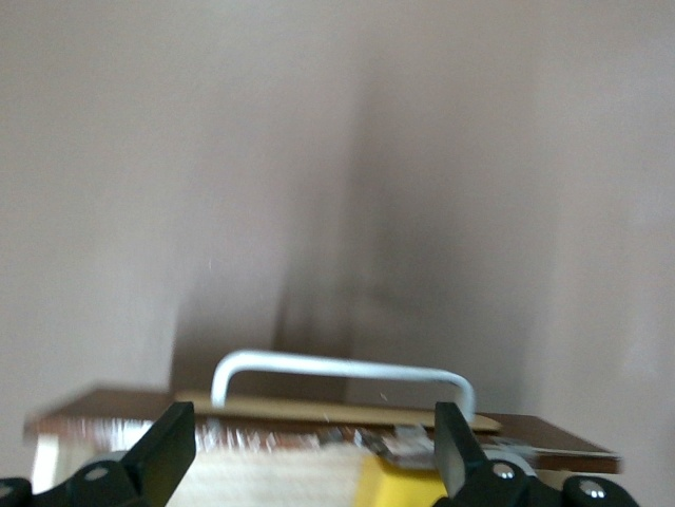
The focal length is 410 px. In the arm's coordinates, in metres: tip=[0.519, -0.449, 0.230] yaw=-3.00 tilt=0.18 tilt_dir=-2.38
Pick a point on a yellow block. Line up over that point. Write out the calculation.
Yellow block: at (405, 488)
Where the gripper would land: (294, 326)
Error right in the image: about 0.058 m
Error up in the image: about -0.074 m
Image right, in the arm's axes = (cos(yaw), sin(yaw)) = (cos(-3.00), sin(-3.00)) = (-0.990, -0.141)
Image up, in the arm's axes = (-sin(yaw), cos(yaw)) = (0.141, -0.990)
Move = error right * image right + error up * image up = 0.058 * (-0.990, -0.141) + (-0.074) * (0.141, -0.990) = (-0.068, 0.065) m
Goal = tip + move = (0.519, -0.449) + (-0.068, 0.065) = (0.451, -0.384) m
Distance to move = sqrt((-0.068)^2 + 0.065^2) = 0.094 m
Already lined up (within 0.02 m)? 0.094 >= 0.02, so no
